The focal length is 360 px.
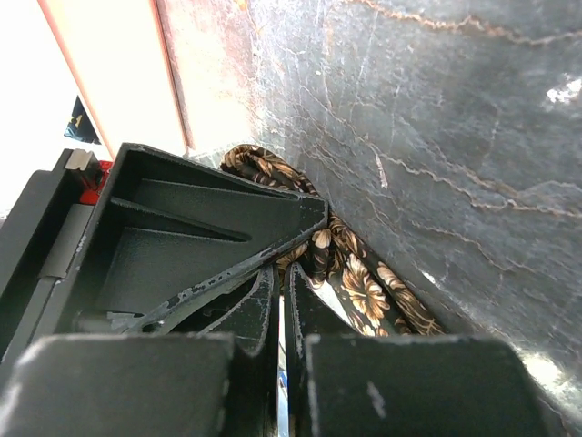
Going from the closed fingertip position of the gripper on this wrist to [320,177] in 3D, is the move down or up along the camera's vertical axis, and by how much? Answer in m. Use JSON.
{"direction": "up", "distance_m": 0.038}

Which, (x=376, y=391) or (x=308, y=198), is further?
(x=308, y=198)

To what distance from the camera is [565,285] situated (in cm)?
6.9

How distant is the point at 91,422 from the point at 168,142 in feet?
1.31

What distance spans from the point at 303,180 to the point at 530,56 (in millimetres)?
103

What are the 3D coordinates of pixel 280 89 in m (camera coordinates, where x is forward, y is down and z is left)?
(0.149, -0.054, 0.004)

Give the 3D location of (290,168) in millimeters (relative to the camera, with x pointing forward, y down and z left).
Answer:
(162, -23, -1)

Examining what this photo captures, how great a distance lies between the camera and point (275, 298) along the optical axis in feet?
0.34

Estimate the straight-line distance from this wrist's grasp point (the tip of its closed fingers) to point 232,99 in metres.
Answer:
0.11

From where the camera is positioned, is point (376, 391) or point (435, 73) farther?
point (435, 73)

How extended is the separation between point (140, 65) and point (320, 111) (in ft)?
0.86

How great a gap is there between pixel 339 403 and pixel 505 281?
0.07 metres

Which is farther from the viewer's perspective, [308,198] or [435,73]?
[308,198]

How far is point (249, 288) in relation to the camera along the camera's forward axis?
14.0 centimetres

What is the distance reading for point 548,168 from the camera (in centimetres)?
6.4

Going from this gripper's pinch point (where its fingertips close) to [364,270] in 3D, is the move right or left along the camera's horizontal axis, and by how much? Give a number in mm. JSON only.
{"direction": "right", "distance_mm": 29}

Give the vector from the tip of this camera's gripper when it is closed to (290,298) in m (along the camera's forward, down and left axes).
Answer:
(-0.047, 0.002, -0.002)

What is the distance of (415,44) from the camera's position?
0.08 meters

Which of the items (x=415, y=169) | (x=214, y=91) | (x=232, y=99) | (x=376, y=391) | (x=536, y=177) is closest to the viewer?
(x=376, y=391)

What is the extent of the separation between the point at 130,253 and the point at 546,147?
0.394 ft

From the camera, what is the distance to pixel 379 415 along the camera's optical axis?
29 millimetres

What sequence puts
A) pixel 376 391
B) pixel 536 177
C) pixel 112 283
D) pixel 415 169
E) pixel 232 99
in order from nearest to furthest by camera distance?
pixel 376 391, pixel 536 177, pixel 415 169, pixel 112 283, pixel 232 99

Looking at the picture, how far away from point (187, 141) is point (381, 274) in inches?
13.47

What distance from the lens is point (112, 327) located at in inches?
4.10

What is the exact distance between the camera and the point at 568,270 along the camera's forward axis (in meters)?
0.07

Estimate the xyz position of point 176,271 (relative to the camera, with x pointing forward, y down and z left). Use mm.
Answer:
(123, 18, 39)

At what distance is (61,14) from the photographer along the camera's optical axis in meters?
0.26
